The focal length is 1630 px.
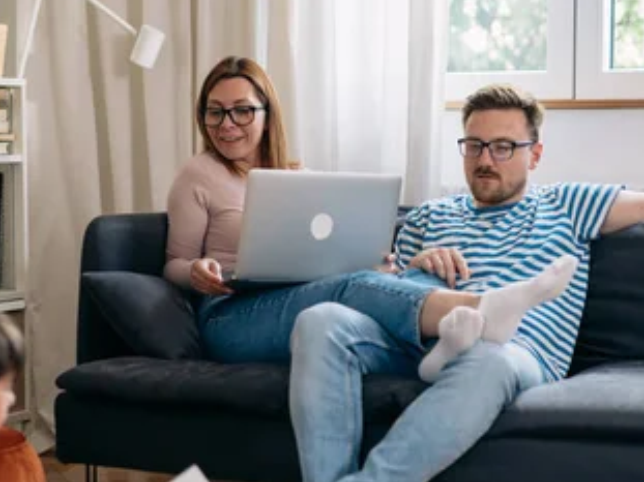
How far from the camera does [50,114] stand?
485 cm

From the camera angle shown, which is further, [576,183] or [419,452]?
[576,183]

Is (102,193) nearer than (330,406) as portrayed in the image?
No

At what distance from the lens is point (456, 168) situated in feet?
15.2

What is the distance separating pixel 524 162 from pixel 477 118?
15 centimetres

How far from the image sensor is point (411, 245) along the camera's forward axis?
386cm

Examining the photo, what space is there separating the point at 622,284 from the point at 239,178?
976 millimetres

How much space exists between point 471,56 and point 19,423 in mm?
1648

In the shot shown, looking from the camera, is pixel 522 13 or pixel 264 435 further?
pixel 522 13

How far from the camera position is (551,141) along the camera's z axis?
4.55 meters

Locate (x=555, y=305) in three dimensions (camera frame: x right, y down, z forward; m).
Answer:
(0.52, 0.14, 3.63)

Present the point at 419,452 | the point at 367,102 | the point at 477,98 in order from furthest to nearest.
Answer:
1. the point at 367,102
2. the point at 477,98
3. the point at 419,452

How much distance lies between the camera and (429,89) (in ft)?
14.6

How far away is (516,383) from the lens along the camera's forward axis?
10.9ft

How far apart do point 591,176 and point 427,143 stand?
1.50 ft

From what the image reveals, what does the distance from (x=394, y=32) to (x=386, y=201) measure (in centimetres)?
104

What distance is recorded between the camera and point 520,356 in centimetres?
339

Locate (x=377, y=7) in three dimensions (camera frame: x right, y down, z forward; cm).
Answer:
(15, -65, 456)

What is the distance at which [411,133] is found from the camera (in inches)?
176

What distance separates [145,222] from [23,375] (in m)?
0.82

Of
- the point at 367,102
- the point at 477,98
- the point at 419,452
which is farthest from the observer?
the point at 367,102

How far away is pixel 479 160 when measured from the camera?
3762 millimetres

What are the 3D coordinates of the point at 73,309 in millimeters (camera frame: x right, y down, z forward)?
(-746, 205, 4862)
